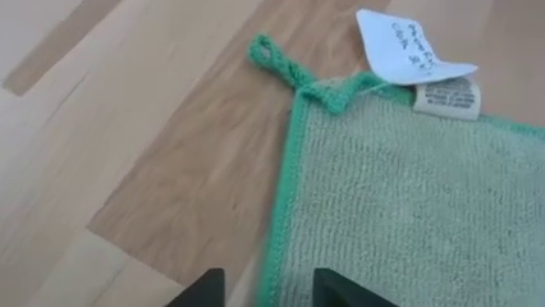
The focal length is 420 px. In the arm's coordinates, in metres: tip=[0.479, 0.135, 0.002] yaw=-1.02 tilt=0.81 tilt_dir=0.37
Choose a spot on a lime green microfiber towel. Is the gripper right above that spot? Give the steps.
Lime green microfiber towel: at (471, 215)
Where the gripper would land: (257, 293)
Gap right in the picture ≈ 0.078 m
Gap up in the picture ≈ 0.032 m
Picture right, in the arm's axes = (cos(yaw), sin(yaw)) = (cos(-1.02), sin(-1.02)) = (0.523, -0.852)
Picture up, in the arm's axes = (-sin(yaw), cos(yaw)) = (0.852, 0.523)
Move = gap right × picture right + gap up × picture up = 0.078 × (0.523, -0.852) + 0.032 × (0.852, 0.523) = (0.068, -0.050) m
Goal = tip + move = (0.479, 0.135) + (0.068, -0.050) = (0.547, 0.085) m
Distance to move = √(0.068² + (-0.050)²) = 0.084 m
Lined up (within 0.02 m)? 0.084 ≥ 0.02, so no
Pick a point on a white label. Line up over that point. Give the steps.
White label: at (404, 63)
Where the gripper would land: (257, 293)
Gap right in the picture ≈ 0.064 m
Gap up in the picture ≈ 0.098 m
Picture right, in the arm's axes = (cos(yaw), sin(yaw)) = (cos(-1.02), sin(-1.02)) = (0.523, -0.852)
Picture up, in the arm's axes = (-sin(yaw), cos(yaw)) = (0.852, 0.523)
Move = gap right × picture right + gap up × picture up = 0.064 × (0.523, -0.852) + 0.098 × (0.852, 0.523) = (0.117, -0.003) m
Goal = tip + move = (0.479, 0.135) + (0.117, -0.003) = (0.596, 0.132) m
Distance to move = √(0.117² + (-0.003)²) = 0.117 m
Lined up already (within 0.02 m)? 0.117 ≥ 0.02, so no
